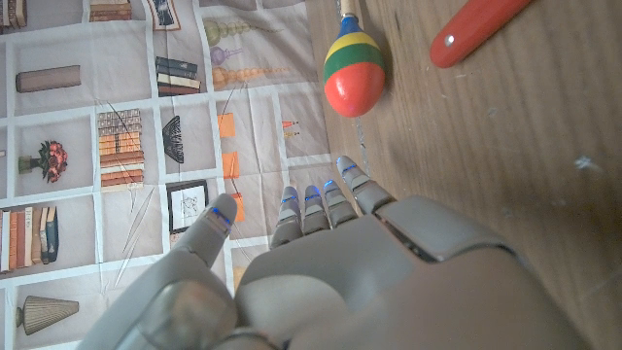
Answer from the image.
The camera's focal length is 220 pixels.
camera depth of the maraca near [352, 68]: 0.178 m
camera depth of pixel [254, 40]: 0.557 m
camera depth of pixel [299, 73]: 0.558 m
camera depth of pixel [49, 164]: 0.519 m
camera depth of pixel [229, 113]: 0.543 m
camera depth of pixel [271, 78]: 0.551 m
